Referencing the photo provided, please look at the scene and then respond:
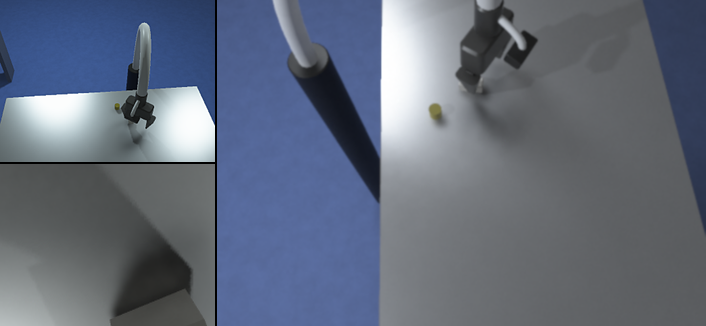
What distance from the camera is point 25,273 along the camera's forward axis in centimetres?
14.2

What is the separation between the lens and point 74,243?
14.0cm

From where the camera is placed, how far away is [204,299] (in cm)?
14.8

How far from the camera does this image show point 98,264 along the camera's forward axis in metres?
0.143

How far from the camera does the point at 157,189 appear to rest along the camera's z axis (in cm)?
13.8

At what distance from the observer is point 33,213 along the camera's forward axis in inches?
5.38

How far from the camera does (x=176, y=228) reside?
5.57 inches

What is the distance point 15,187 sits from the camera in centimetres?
13.4

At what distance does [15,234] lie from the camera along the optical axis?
5.43 inches
